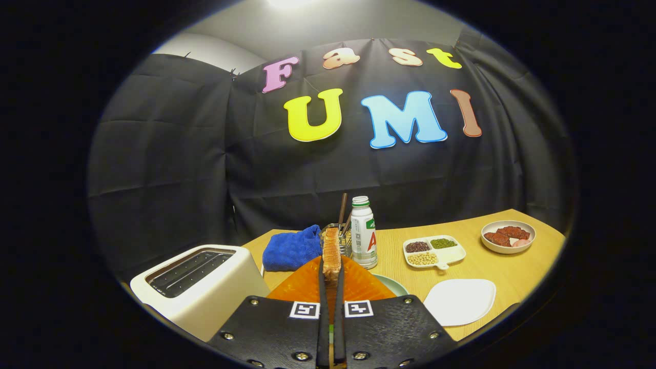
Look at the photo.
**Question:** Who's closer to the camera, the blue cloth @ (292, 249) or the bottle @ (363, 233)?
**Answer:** the bottle

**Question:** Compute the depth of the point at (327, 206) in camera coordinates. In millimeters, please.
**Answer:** ~766 mm

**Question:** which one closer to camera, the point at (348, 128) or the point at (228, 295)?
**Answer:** the point at (228, 295)

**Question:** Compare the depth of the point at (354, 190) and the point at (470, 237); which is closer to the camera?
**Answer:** the point at (470, 237)

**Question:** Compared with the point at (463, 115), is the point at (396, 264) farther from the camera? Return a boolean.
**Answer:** false

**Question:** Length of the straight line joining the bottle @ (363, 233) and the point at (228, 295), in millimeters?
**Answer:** ~302 mm

